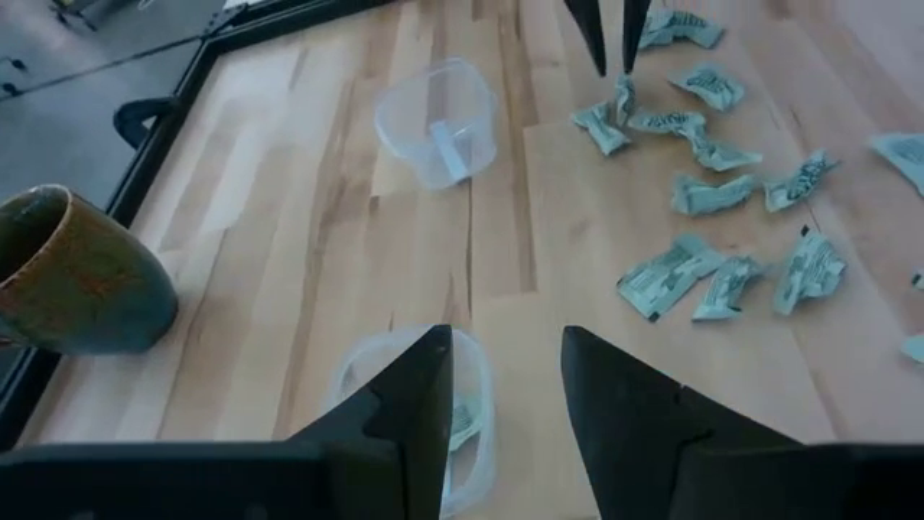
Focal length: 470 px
Along the tool axis, the cup near <88, 296> sits beyond the tool tip by 177 millimetres.
For the fingers to line up with the cup near <88, 296>, the hand should shift 255 millimetres to the left.
